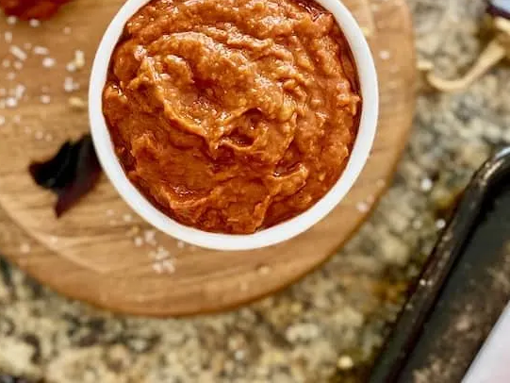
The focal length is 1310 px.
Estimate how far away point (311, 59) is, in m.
0.40
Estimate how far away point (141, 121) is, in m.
0.40
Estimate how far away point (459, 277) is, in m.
0.47
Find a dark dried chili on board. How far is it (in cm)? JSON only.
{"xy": [69, 173], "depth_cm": 45.7}
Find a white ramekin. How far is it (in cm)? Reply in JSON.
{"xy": [357, 147], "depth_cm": 40.3}
